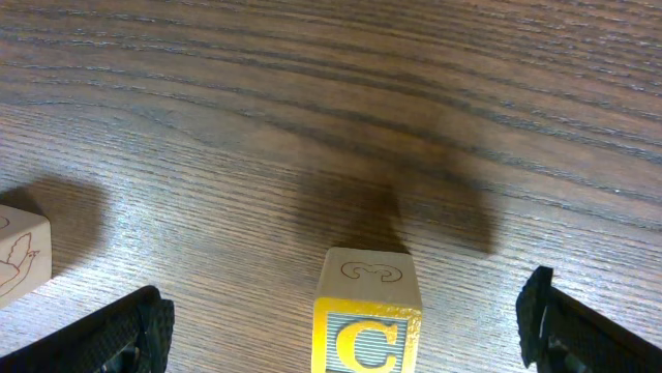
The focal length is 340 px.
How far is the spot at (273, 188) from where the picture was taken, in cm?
11.6 cm
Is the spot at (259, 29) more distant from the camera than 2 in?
yep
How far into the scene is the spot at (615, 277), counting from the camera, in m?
0.109 m
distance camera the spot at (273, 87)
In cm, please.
10.6 cm
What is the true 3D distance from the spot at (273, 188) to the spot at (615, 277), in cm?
11.7 cm
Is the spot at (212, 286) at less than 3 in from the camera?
nope
